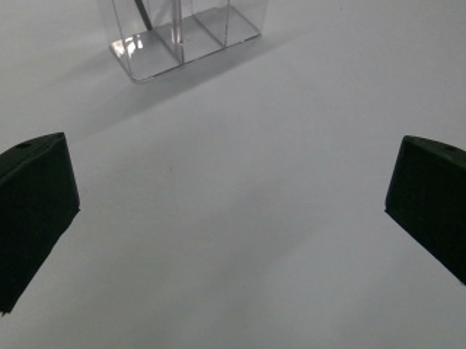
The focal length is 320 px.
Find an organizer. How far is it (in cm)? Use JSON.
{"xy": [165, 32], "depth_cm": 22.7}
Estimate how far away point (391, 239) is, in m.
0.19
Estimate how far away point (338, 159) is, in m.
0.22
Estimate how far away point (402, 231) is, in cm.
19.1
